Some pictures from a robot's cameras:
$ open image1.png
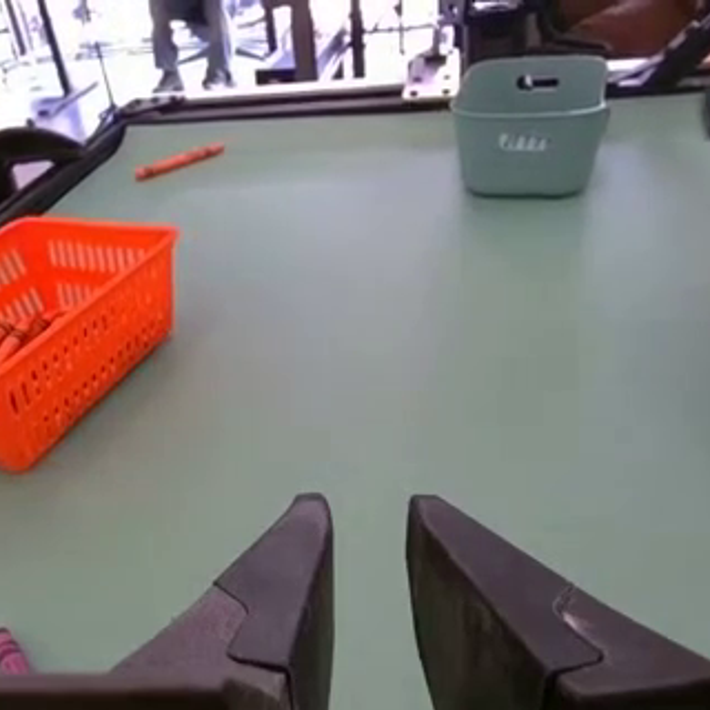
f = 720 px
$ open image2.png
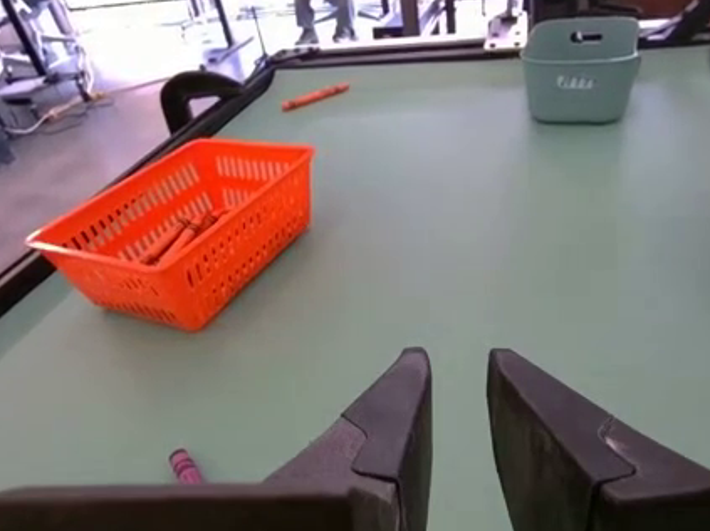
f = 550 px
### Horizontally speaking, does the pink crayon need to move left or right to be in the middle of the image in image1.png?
Right.

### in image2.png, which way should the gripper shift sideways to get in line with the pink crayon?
Left.

